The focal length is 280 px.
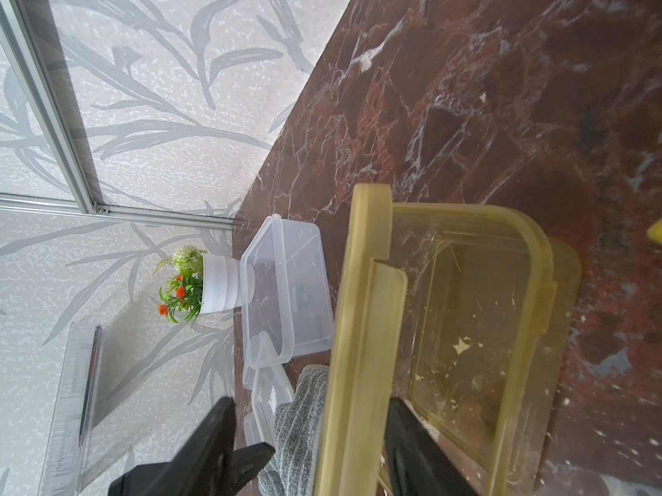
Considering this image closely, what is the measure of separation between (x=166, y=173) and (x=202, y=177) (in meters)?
0.086

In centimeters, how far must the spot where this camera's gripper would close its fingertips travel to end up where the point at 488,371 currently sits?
15.1

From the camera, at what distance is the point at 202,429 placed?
0.074 m

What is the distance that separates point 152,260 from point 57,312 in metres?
0.245

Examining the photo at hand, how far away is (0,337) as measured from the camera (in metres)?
0.576

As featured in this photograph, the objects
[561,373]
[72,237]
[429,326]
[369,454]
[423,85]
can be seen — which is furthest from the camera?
[72,237]

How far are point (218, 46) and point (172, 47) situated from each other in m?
0.069

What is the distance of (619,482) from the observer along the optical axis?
143mm

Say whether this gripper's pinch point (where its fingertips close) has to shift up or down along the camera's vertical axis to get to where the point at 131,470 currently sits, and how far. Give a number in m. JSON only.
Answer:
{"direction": "down", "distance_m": 0.071}

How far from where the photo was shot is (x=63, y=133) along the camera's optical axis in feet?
1.513

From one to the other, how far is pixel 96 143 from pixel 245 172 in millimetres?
318

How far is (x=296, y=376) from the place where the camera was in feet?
1.410

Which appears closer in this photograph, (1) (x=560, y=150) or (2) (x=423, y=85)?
(1) (x=560, y=150)

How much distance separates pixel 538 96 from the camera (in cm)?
18.1

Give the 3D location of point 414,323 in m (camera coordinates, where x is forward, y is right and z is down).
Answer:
(0.246, 0.070, 0.061)

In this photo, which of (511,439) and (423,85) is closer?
(511,439)

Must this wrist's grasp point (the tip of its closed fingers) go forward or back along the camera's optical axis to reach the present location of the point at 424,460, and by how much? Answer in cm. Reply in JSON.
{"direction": "back", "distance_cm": 2.6}

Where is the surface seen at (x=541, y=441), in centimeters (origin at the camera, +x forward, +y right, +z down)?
(16.9, 11.7, 10.2)

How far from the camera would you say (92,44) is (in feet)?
1.245

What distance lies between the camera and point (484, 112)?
0.681 ft

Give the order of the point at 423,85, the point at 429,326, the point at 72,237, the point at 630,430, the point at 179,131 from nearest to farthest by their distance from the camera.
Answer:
1. the point at 630,430
2. the point at 429,326
3. the point at 423,85
4. the point at 179,131
5. the point at 72,237

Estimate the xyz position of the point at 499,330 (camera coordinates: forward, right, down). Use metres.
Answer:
(0.190, 0.107, 0.050)

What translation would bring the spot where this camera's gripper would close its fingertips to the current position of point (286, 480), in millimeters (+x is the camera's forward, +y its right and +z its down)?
(174, -37, 161)

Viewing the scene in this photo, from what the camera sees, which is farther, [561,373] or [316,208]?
[316,208]

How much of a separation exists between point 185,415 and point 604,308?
2.898 feet

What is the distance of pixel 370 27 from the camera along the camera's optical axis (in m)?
0.321

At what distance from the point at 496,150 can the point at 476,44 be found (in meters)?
0.080
